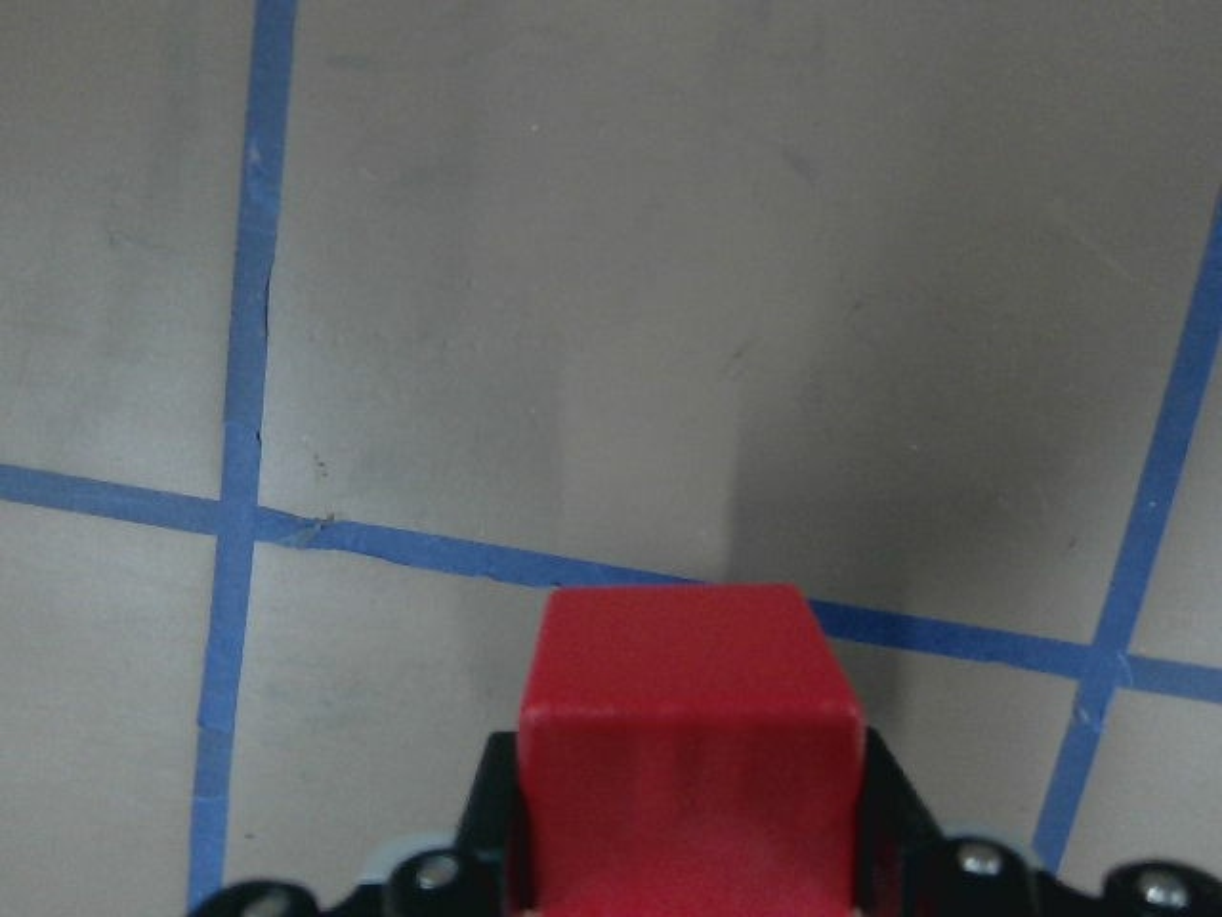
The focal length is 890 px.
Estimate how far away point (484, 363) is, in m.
0.227
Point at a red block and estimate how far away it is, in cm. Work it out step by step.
Pixel: (694, 730)
Edge pixels: (520, 751), (863, 751)
Size in pixels = 863 − 520 = 343 px
Real size ≈ 5.1 cm
Depth = focal length × real size / size in pixels = 890 × 5.1 / 343 = 13.2 cm
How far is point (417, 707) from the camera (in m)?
0.246
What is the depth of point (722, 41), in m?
0.210
